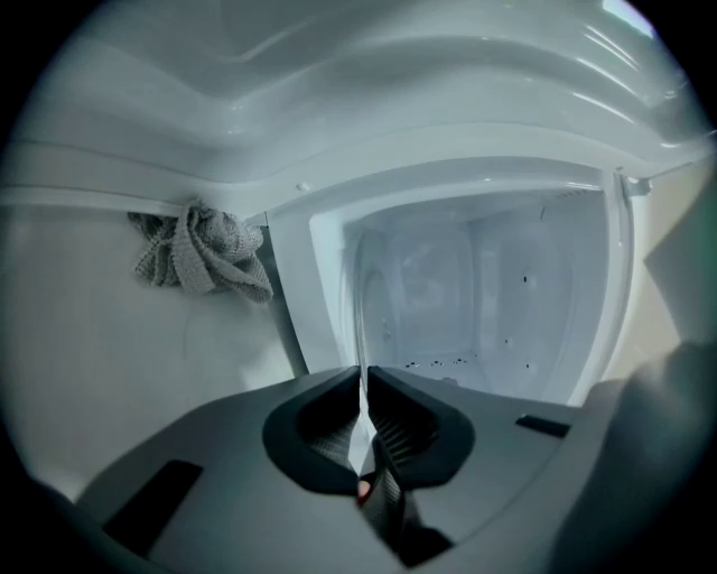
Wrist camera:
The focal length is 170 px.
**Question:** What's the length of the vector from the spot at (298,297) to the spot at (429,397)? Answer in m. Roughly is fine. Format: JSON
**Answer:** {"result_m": 0.08}

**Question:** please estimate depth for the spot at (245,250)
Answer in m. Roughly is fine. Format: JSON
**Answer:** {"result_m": 0.07}

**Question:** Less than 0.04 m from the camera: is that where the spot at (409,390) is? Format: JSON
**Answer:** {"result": false}

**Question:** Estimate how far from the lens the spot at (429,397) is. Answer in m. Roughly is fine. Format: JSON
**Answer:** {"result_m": 0.06}

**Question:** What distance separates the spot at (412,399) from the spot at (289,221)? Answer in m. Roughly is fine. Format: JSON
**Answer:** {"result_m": 0.10}

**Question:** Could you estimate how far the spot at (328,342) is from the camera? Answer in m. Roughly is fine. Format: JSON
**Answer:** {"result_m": 0.09}

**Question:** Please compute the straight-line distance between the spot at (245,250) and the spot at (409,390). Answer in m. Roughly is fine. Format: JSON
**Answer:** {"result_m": 0.10}

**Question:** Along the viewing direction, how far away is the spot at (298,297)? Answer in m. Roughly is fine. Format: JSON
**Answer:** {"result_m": 0.09}

